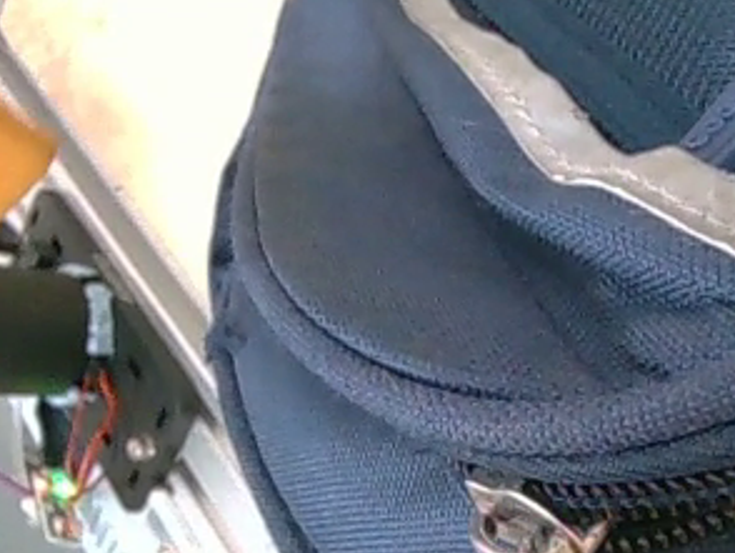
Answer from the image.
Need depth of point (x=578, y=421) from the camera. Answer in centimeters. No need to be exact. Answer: 8 cm.
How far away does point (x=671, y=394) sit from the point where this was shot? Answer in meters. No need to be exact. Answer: 0.08 m.
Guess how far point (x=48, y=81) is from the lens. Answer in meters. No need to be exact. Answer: 0.61 m.
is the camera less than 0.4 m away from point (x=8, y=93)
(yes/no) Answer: No.
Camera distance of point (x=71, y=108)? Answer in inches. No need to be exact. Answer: 23 in.
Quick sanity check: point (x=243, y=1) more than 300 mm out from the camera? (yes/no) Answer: Yes.
